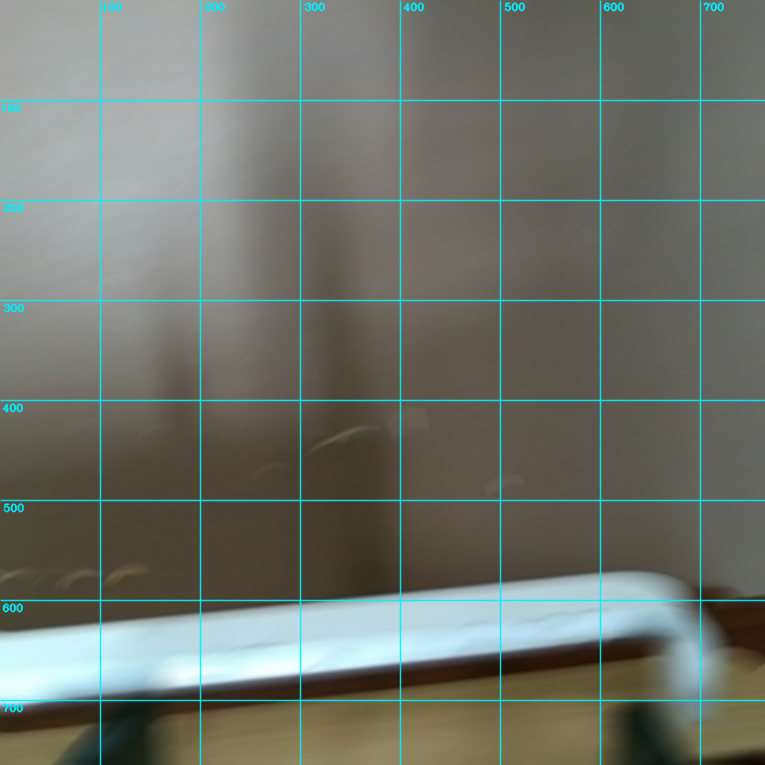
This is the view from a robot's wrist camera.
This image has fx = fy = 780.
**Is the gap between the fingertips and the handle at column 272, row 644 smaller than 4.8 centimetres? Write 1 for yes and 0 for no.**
1

